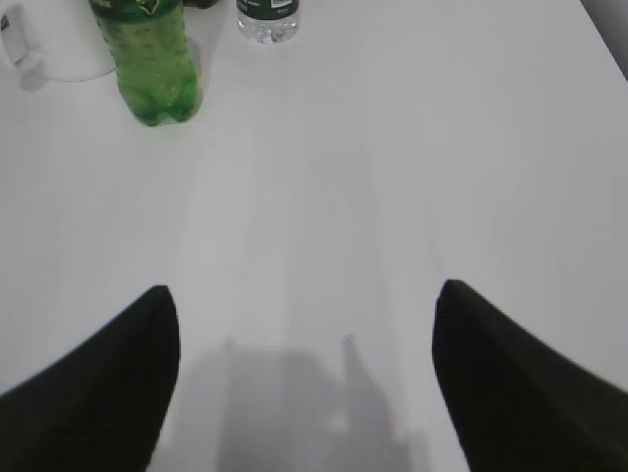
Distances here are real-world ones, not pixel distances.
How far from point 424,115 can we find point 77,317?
11.08 inches

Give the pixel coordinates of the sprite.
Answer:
(153, 61)

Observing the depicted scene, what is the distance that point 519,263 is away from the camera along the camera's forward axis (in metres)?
0.32

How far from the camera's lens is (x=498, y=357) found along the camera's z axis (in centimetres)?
8.8

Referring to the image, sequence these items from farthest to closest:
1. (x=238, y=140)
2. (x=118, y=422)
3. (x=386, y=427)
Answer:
(x=238, y=140), (x=386, y=427), (x=118, y=422)

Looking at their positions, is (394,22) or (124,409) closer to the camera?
(124,409)

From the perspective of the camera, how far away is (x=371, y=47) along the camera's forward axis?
0.42 m

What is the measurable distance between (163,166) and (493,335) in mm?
304

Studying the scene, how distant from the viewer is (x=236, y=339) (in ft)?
0.95

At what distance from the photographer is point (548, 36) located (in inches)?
17.11

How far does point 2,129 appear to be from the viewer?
369 mm

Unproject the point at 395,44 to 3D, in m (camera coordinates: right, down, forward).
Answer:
(0.071, -0.167, 0.428)

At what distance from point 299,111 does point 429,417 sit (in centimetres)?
23.8

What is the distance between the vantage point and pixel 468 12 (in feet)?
1.48

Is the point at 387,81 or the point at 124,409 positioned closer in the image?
the point at 124,409

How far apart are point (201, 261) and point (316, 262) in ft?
0.24

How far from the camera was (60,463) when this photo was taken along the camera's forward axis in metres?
0.07

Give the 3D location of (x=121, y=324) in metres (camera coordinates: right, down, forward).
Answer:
(-0.038, 0.017, 0.098)
